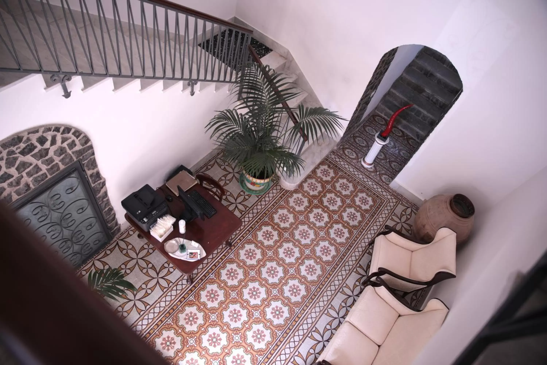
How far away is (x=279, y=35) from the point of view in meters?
4.89

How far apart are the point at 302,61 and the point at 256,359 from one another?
12.6 feet

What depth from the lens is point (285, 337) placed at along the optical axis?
3.64 metres

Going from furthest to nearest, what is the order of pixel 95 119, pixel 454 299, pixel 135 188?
pixel 135 188 → pixel 454 299 → pixel 95 119

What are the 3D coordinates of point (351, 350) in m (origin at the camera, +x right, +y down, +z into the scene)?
(0.72, 1.55, 3.15)

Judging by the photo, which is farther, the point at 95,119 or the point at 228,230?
the point at 228,230

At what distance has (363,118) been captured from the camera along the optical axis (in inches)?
226

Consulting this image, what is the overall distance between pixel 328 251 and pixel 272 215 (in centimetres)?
86

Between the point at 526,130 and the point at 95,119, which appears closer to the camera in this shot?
the point at 95,119

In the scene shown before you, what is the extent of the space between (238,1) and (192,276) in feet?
13.0

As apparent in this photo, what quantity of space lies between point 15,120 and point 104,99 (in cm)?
61

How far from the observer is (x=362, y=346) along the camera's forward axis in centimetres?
321

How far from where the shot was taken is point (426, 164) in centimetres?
453

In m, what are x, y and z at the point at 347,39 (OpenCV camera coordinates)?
(0.91, -1.75, 4.18)

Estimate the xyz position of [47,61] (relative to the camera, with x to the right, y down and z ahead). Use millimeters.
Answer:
(-1578, -842, 2383)

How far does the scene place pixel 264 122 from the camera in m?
3.76

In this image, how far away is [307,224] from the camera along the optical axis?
4.50 metres

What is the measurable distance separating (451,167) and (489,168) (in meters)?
0.44

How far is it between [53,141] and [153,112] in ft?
2.95

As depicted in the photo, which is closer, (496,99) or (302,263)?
(496,99)

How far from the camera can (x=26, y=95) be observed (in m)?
2.08

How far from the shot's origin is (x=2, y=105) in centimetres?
200

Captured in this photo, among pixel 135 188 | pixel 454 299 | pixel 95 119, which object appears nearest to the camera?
pixel 95 119
